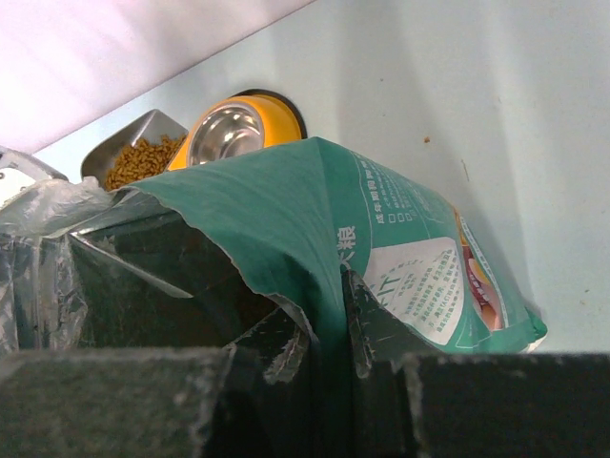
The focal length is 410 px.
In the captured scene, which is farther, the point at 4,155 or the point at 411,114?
the point at 411,114

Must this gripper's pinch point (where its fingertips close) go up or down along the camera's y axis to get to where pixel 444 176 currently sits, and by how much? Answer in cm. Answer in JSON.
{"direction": "up", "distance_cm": 7.5}

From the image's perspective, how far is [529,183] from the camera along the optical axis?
0.397 meters

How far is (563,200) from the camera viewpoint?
1.240ft

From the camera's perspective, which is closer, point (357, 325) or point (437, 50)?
point (357, 325)

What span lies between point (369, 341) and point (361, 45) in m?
0.525

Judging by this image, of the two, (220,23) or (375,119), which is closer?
(375,119)

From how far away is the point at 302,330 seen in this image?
9.0 cm

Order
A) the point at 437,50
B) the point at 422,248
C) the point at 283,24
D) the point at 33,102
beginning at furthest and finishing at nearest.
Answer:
the point at 33,102 → the point at 283,24 → the point at 437,50 → the point at 422,248

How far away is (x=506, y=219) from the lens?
1.319ft

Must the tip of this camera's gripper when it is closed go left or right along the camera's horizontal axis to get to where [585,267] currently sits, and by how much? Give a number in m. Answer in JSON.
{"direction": "right", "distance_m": 0.249}

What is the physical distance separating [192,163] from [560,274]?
47.4 centimetres

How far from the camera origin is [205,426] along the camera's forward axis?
0.103 ft

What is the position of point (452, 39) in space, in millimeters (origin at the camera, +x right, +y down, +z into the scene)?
(173, -222, 468)

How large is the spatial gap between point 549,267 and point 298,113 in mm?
363

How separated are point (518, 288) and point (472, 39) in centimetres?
28.5

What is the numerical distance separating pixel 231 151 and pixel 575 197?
1.446 feet

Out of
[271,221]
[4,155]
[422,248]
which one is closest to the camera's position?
[271,221]

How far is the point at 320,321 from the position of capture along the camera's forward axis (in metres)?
0.095

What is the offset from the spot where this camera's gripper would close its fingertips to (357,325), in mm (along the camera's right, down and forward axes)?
(2, 4, -58)

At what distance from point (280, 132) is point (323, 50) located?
0.136 m

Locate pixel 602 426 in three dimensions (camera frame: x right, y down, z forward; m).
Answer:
(0.023, 0.015, 0.029)

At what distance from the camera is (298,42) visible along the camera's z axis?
0.587 m

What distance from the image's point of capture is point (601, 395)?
31mm

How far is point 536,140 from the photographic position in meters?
0.401

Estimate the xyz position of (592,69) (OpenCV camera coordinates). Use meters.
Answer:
(0.286, -0.159, 0.385)

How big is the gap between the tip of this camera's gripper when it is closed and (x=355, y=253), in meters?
0.020
